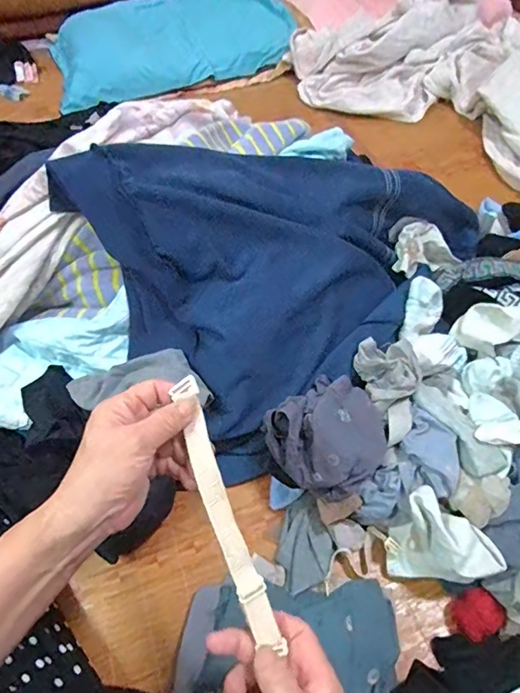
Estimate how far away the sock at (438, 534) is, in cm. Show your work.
Opposite edges: (386, 564), (506, 564)
Real span ≈ 14.3 cm
Span in the image = 506 - 386 = 120 px
Focal length ≈ 460 px
Distance = focal length * real span / span in the image = 460 * 14.3 / 120 = 54.8 cm
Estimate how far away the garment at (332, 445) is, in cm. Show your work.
Opposite edges: (324, 378), (324, 499)
Real span ≈ 15.3 cm
Span in the image = 499 - 378 = 121 px
Distance = focal length * real span / span in the image = 460 * 15.3 / 121 = 58.2 cm
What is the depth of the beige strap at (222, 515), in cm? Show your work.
Opposite edges: (182, 379), (278, 656)
Real span ≈ 22.8 cm
Span in the image = sqrt((278 - 182)^2 + (656 - 379)^2) = 293 px
Distance = focal length * real span / span in the image = 460 * 22.8 / 293 = 35.8 cm
